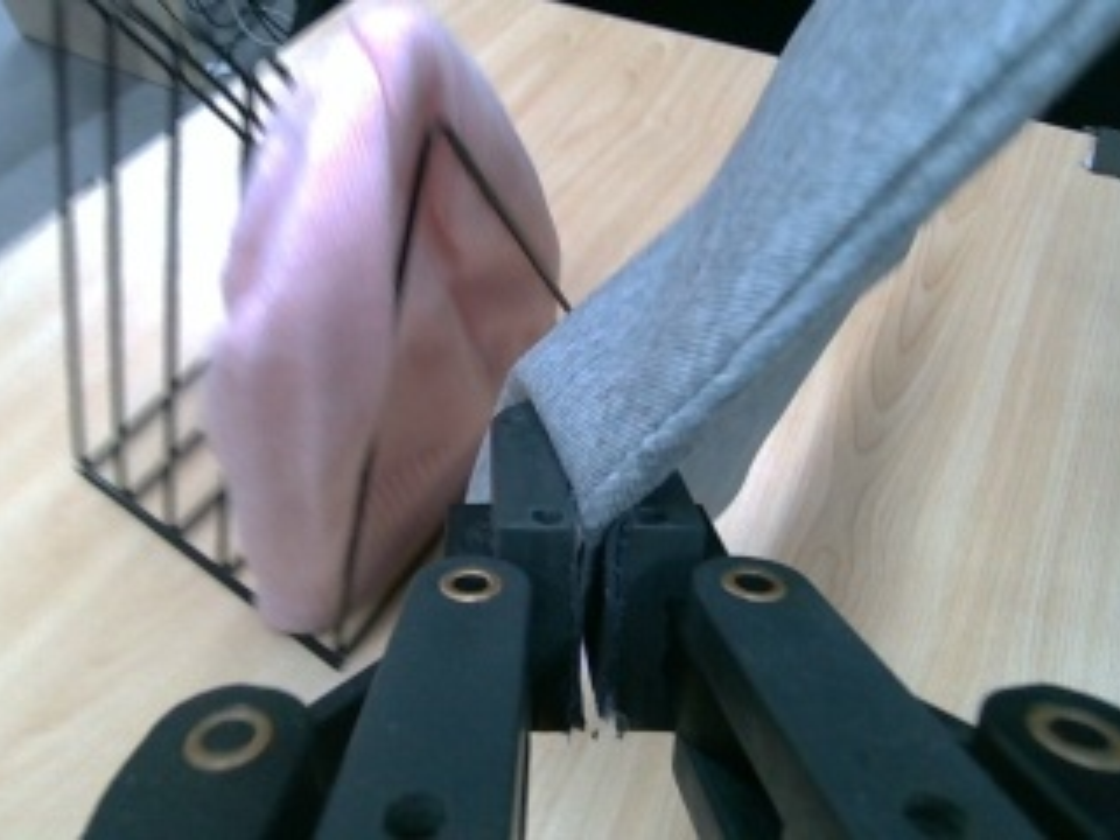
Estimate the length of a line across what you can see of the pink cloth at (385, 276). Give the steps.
Physical size: about 17.3 cm
Edge pixels: (248, 567), (482, 74)
Size in the image = sqrt((482 - 248)^2 + (567 - 74)^2) = 546 px
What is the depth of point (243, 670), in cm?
29.0
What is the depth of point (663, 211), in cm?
43.1
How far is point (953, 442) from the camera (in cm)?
33.3
